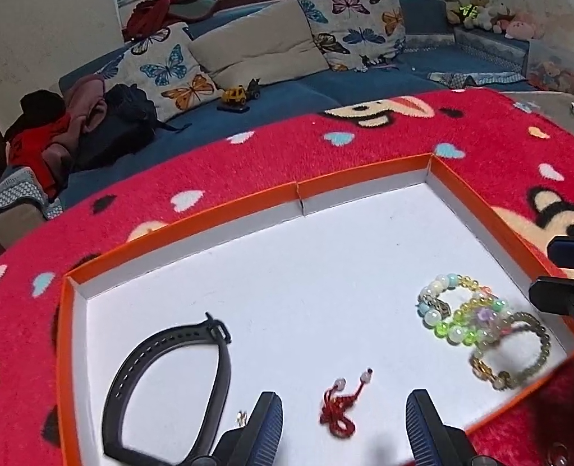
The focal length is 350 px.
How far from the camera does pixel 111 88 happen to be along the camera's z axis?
126.9cm

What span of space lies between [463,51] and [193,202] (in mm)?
2171

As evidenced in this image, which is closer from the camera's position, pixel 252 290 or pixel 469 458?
pixel 469 458

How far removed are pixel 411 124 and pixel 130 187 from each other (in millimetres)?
315

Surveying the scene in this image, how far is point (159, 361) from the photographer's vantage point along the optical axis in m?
0.190

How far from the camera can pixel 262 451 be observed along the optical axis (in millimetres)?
84

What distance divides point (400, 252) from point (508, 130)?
269 mm

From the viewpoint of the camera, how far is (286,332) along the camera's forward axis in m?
0.194

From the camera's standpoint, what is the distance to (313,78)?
1504 millimetres

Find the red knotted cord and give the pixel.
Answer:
[340, 413]

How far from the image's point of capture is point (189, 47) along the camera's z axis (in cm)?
141.0

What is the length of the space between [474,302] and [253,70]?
156.4 cm

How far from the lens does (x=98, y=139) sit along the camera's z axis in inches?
45.14

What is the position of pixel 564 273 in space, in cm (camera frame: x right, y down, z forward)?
(20.8, 2.0, 19.9)

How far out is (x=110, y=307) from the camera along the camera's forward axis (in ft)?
0.742

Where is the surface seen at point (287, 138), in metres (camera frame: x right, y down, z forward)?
(-0.002, -0.104, 0.365)

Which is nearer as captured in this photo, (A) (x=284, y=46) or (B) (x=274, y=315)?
(B) (x=274, y=315)
